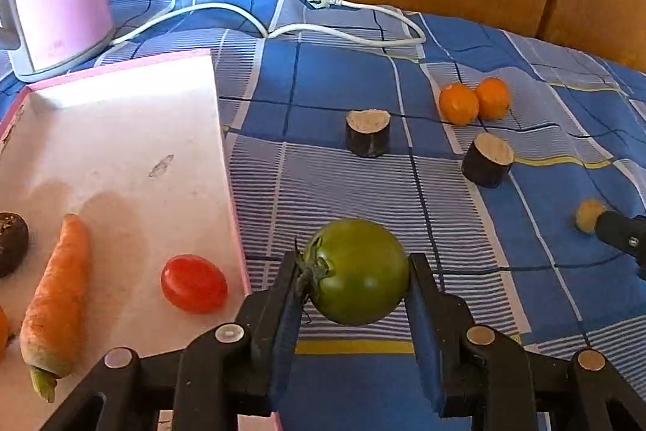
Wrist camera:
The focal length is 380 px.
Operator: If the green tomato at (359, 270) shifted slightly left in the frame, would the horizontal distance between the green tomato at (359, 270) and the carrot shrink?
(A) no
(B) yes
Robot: (B)
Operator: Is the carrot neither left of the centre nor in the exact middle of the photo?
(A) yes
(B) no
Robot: (B)
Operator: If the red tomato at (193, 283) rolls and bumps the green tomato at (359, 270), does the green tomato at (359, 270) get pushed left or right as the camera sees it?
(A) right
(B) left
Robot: (A)
